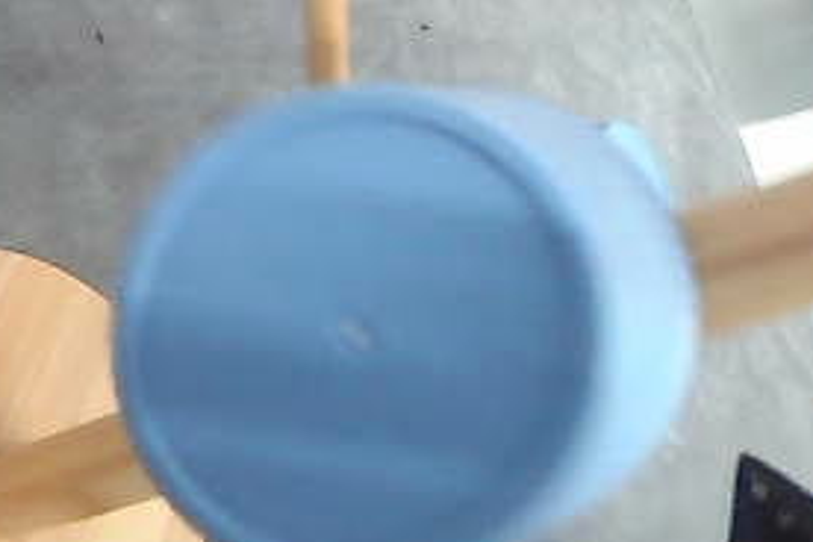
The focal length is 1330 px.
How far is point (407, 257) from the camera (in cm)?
20.1
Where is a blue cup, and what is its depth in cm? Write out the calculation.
Location: (405, 316)
Edge pixels: (116, 335), (693, 335)
Size in pixels = 693 - 116 = 577 px
True size ≈ 9.6 cm
Depth = focal length * true size / size in pixels = 1330 * 9.6 / 577 = 22.1 cm
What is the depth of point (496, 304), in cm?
19.7
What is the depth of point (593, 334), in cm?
19.2
